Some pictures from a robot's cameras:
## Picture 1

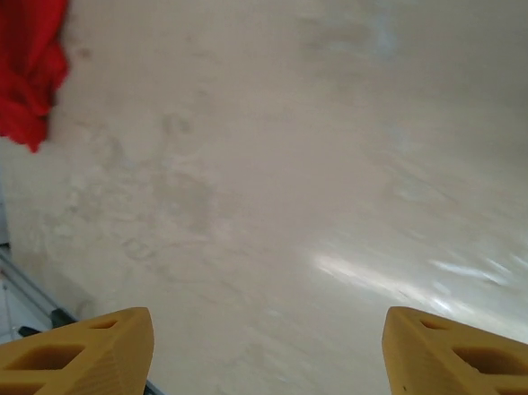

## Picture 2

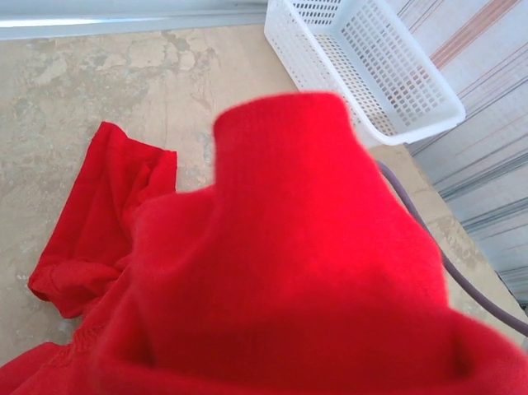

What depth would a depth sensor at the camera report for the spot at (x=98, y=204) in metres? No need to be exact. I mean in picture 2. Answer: 0.32 m
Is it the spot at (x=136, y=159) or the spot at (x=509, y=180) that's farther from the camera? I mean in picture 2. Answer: the spot at (x=509, y=180)
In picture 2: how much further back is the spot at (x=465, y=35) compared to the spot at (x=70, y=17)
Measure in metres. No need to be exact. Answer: 0.12 m
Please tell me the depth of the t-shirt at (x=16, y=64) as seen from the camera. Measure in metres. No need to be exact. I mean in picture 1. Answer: 0.34 m
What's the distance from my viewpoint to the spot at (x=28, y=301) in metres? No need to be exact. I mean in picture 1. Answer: 0.54 m
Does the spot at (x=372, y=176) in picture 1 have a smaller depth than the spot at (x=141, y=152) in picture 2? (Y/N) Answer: Y
